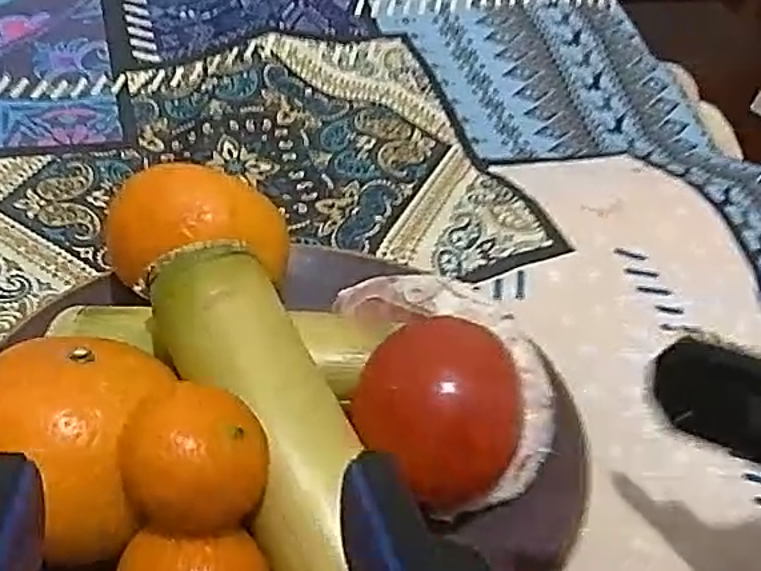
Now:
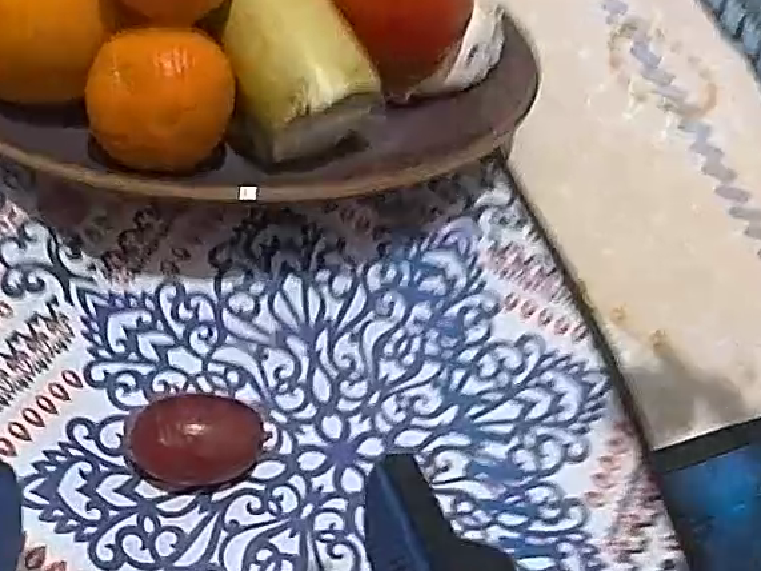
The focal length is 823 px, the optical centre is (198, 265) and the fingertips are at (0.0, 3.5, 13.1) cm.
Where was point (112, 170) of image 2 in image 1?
out of view
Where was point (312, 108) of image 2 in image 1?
out of view
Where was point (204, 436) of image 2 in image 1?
out of view
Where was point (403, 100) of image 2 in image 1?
[450, 519]
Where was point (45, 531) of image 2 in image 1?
out of view
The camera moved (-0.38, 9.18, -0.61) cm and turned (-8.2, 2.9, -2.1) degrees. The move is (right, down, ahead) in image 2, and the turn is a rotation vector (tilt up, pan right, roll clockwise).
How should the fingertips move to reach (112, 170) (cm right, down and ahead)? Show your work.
Same point in image 1: out of view, so can't triangulate
Depth by eye ~ 20.4 cm
Right of the camera = (x - centre x) * depth / focal length = (112 - 198) * 20.4 / 823 = -2.1 cm
Down from the camera = (y - centre y) * depth / focal length = (170 - 265) * 20.4 / 823 = -2.4 cm
Offset = (right, down, depth) - fingertips = (-2.1, -2.4, 20.4) - (0.0, 3.5, 13.1) = (-2.1, -5.9, 7.3) cm
Between the fingers? no
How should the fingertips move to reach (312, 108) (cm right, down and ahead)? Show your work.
Same point in image 1: out of view, so can't triangulate
Depth by eye ~ 19.0 cm
Right of the camera = (x - centre x) * depth / focal length = (312 - 198) * 19.0 / 823 = 2.6 cm
Down from the camera = (y - centre y) * depth / focal length = (108 - 265) * 19.0 / 823 = -3.6 cm
Offset = (right, down, depth) - fingertips = (2.6, -3.6, 19.0) - (0.0, 3.5, 13.1) = (2.6, -7.1, 5.9) cm
Between the fingers? no
